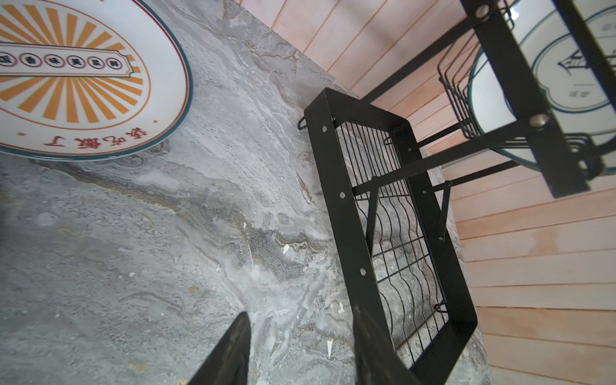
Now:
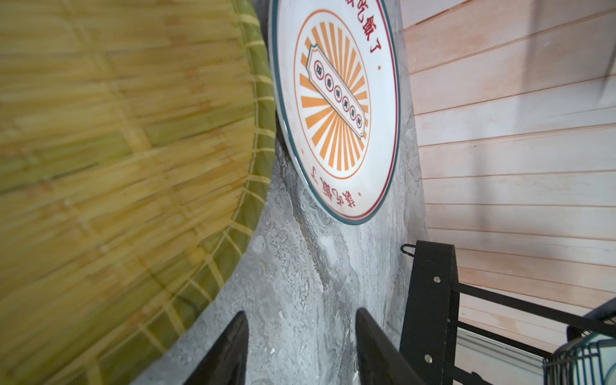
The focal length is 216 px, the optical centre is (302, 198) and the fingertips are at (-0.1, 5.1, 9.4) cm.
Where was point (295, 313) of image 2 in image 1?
[144, 241]
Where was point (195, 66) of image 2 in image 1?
out of view
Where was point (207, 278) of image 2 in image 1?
out of view
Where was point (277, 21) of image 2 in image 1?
out of view
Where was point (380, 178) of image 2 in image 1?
[180, 89]
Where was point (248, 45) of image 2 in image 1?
out of view
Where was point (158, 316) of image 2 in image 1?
out of view
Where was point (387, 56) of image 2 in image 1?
out of view
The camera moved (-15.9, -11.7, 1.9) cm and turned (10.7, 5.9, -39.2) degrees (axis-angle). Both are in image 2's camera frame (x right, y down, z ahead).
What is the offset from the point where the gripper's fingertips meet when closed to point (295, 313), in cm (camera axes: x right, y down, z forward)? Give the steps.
Match in image 1: (144, 241)
Lens distortion: small
With the camera's turn undone = (144, 241) rotated by (-10.7, -5.9, 39.2) degrees = (103, 156)
Parallax in x = 103 - 295 = -192 px
Pixels from centre = 103 - 302 = -199 px
Depth = (focal length · move right - pixels from centre · move ahead) / parallax = (216 · (-15.9) - (-199) · 1.9) / (-192) = (-3434.4 - (-378.1)) / (-192) = -3056.3 / (-192) = 15.9 cm
Right of the camera ≈ -0.5 cm
Down from the camera ≈ 7.9 cm
Offset = (right, down, depth) - fingertips = (-0.5, 7.9, 15.9) - (-0.1, 5.1, 9.4) = (-0.4, 2.8, 6.5) cm
Would the fingertips close on that exact spot? no
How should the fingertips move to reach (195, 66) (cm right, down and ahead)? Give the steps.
Match in image 1: out of view, so can't triangulate
Depth by eye ≈ 8.6 cm
Right of the camera ≈ -4.3 cm
Down from the camera ≈ -4.9 cm
Offset = (right, down, depth) - fingertips = (-4.3, -4.9, 8.6) - (-0.1, 5.1, 9.4) = (-4.2, -10.0, -0.8) cm
Would the fingertips close on that exact spot? no
